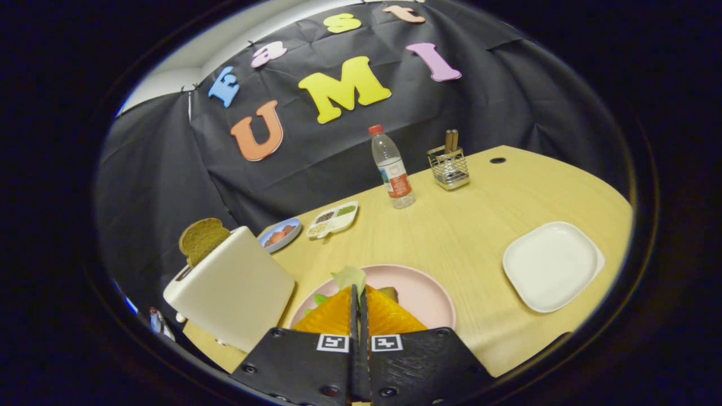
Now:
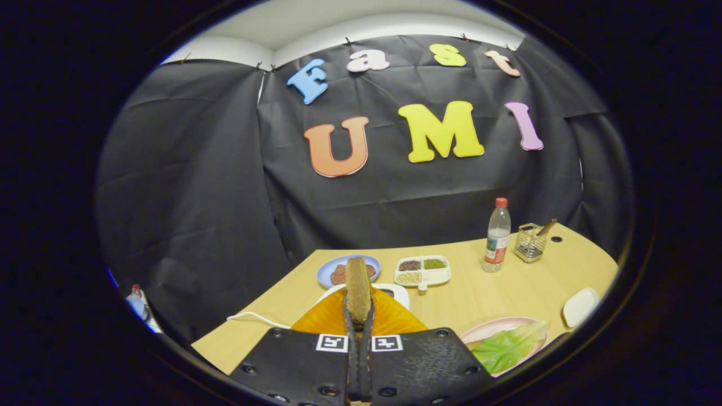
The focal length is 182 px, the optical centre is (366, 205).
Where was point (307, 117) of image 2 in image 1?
[230, 117]
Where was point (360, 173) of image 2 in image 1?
[281, 148]
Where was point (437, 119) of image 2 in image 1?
[335, 80]
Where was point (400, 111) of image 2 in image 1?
[300, 85]
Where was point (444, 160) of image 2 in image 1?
[352, 113]
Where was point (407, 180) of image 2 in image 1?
[323, 140]
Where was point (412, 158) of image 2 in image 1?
[321, 120]
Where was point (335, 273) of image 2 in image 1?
[269, 240]
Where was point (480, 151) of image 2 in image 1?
[387, 94]
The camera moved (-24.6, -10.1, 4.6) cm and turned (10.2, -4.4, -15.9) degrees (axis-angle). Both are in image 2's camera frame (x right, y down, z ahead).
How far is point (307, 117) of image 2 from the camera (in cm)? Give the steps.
In image 1: (230, 117)
Lens distortion: too large to triangulate
Depth by eye ~ 81.1 cm
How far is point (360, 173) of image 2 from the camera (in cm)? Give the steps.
In image 1: (281, 148)
Lens distortion: too large to triangulate
Depth by eye ~ 80.2 cm
